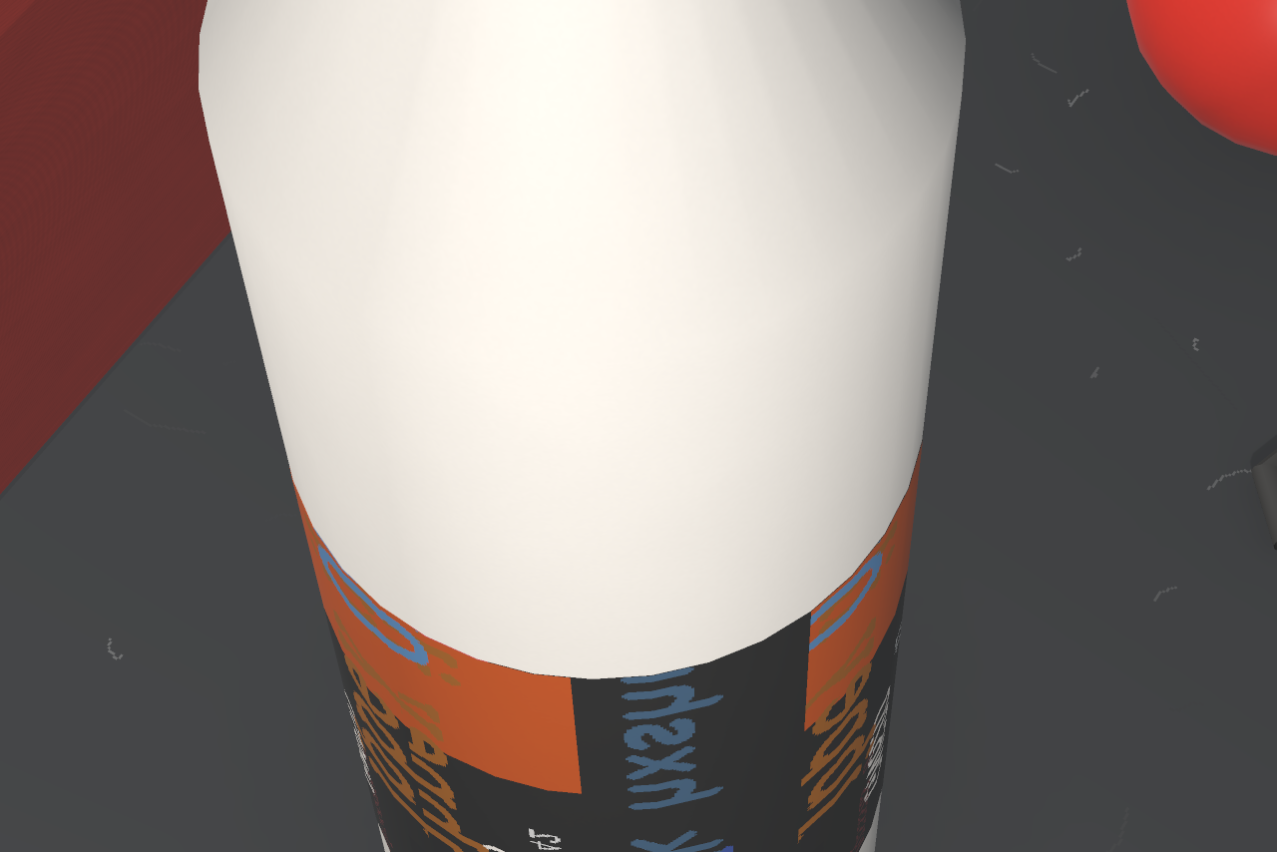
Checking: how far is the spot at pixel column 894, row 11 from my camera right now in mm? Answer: roughly 327 mm
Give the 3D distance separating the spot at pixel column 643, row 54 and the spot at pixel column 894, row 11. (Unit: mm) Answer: roughly 36 mm
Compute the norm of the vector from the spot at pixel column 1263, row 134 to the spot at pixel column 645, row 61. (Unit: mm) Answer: roughly 309 mm
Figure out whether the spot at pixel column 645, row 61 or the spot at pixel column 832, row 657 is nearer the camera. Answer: the spot at pixel column 645, row 61
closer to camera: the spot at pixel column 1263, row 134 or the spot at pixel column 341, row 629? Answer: the spot at pixel column 341, row 629
